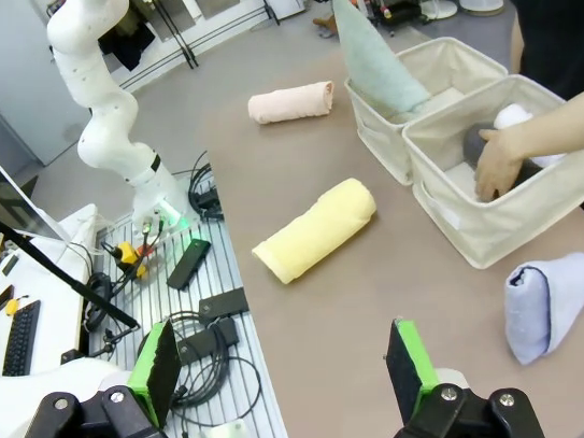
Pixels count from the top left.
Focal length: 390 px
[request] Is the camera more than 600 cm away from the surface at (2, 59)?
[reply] no
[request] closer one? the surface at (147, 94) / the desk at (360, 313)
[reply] the desk at (360, 313)
